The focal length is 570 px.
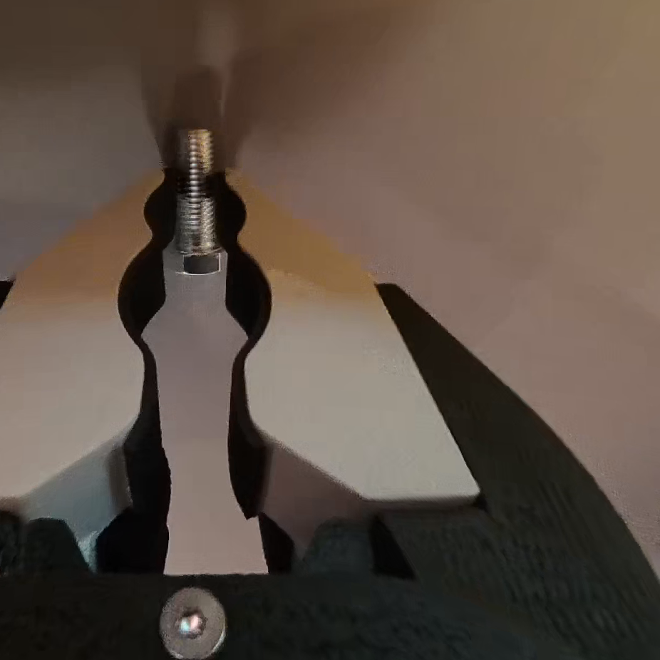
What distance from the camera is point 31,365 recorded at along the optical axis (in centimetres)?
7.5

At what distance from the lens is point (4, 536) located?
0.060 metres

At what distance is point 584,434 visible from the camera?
24.9 cm

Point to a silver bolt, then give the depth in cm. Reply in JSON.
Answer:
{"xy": [195, 147], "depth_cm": 13.4}

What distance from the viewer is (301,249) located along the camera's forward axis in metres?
0.105

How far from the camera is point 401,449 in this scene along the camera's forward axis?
3.03 inches

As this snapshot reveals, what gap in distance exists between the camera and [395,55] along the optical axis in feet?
0.497
